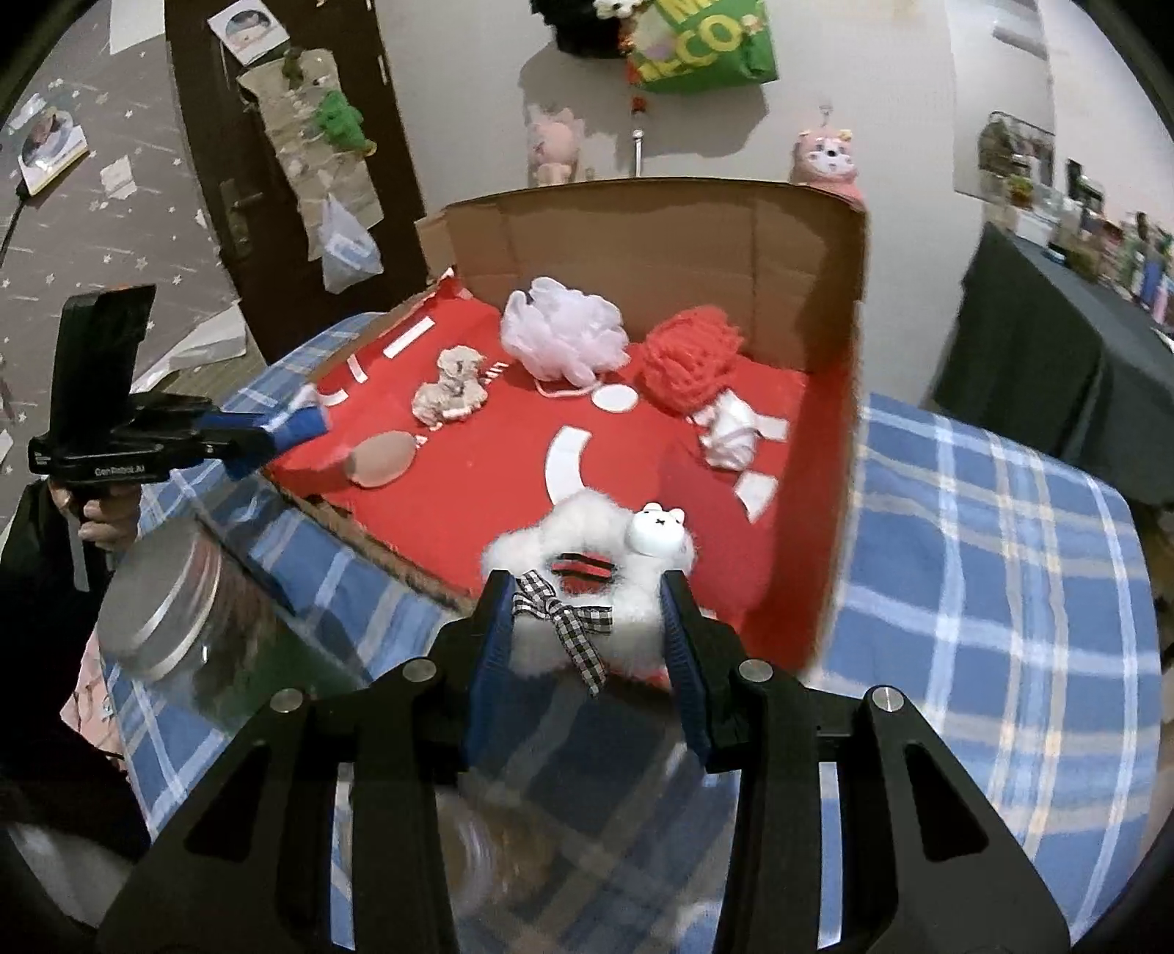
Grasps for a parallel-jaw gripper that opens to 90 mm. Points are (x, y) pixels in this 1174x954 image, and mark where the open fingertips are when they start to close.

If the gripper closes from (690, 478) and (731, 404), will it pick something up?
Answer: No

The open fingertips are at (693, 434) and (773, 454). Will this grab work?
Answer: Yes

